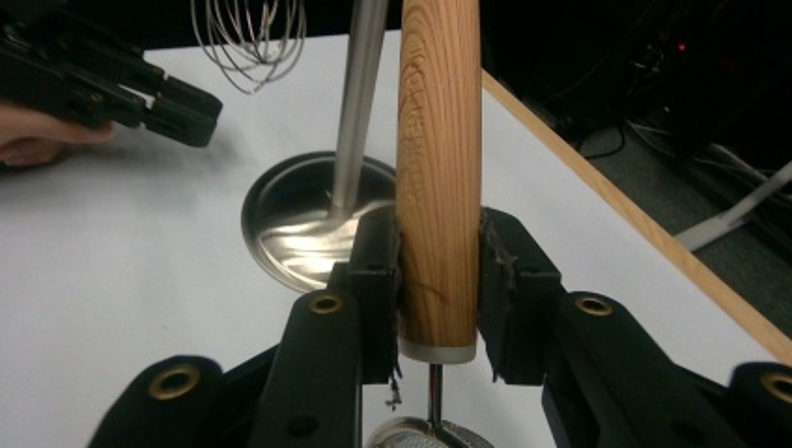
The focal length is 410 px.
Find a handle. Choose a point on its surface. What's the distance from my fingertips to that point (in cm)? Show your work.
Where the fingertips would meet: at (427, 247), depth ≈ 11.2 cm
Handle: at (439, 168), depth ≈ 9.5 cm
Forward = object depth − fingertip depth = 9.5 − 11.2 = -1.7 cm
Right of the fingertips ≈ 0.1 cm
Down from the fingertips ≈ -1.9 cm
Straight-line distance = √(forward² + right² + down²) = √((-1.7)² + 0.1² + (-1.9)²) = 2.6 cm
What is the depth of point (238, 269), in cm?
27.3
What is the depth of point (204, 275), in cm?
26.6
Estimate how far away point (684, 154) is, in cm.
147.7
